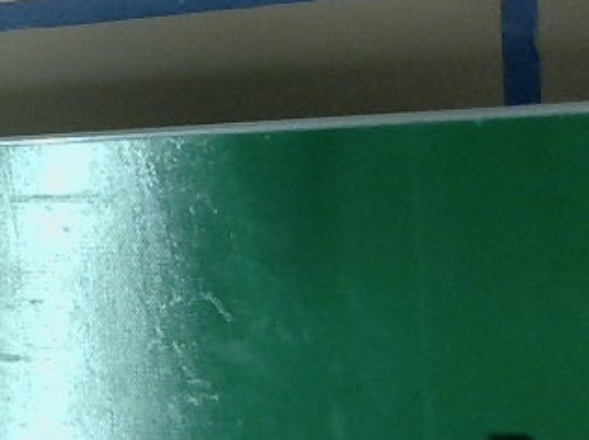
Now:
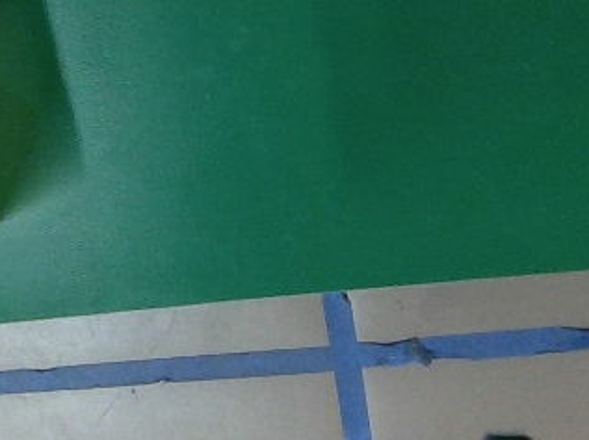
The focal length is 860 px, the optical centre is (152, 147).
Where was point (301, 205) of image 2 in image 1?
out of view
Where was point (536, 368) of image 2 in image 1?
out of view
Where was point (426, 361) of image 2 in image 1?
out of view
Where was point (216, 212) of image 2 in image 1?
out of view
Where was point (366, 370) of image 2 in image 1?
out of view
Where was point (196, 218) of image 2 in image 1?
out of view
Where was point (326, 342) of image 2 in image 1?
out of view
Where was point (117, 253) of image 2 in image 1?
out of view
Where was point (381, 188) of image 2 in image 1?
out of view
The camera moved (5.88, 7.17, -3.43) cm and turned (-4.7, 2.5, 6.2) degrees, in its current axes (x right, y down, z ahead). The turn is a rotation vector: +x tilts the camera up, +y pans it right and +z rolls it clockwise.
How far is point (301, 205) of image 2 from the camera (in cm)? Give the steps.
Same point in image 1: out of view, so can't triangulate
Depth ≈ 24.0 cm
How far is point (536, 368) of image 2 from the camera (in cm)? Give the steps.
Same point in image 1: out of view, so can't triangulate
Depth ≈ 30.4 cm
